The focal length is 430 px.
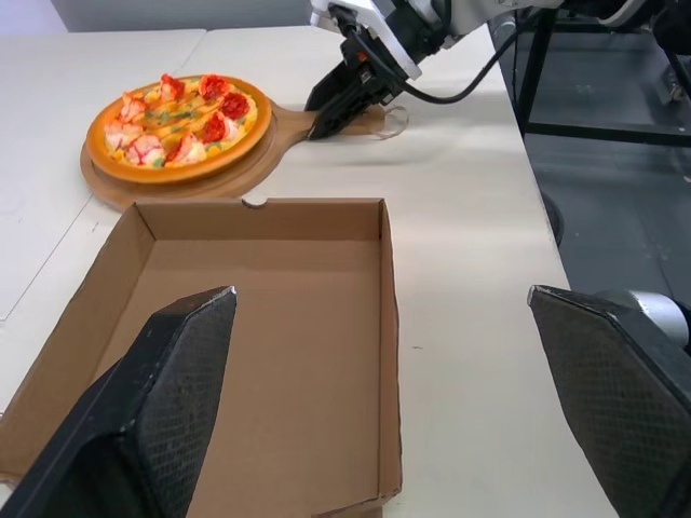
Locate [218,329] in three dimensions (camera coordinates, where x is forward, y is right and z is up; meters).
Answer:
(0.087, -0.026, -0.014)

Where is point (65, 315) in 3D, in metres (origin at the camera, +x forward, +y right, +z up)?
(0.246, -0.164, -0.032)

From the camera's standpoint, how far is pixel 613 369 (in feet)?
0.230

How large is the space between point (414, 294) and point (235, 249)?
13.7cm

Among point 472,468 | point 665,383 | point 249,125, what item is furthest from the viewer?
point 249,125

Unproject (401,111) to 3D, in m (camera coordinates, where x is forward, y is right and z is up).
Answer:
(0.435, 0.055, 0.152)

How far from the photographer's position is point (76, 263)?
0.332m

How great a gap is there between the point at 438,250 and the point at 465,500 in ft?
0.539

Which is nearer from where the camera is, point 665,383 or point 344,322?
point 665,383

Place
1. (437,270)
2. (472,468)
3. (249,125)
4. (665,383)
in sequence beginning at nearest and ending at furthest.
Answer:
1. (665,383)
2. (472,468)
3. (437,270)
4. (249,125)

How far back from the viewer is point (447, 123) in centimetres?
41.9

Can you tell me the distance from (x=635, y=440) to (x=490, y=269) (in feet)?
0.803

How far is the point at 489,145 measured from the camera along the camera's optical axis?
15.55 inches

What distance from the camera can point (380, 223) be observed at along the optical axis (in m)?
0.304

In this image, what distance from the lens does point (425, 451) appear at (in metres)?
0.224

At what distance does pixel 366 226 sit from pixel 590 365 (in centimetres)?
23.7

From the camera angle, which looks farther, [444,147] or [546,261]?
[444,147]

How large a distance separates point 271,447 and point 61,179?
1.124ft

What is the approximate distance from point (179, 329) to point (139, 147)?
35.4 cm

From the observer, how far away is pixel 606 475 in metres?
0.073

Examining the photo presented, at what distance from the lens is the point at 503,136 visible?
1.320 ft

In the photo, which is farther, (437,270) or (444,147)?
(444,147)

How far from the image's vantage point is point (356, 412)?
234 millimetres
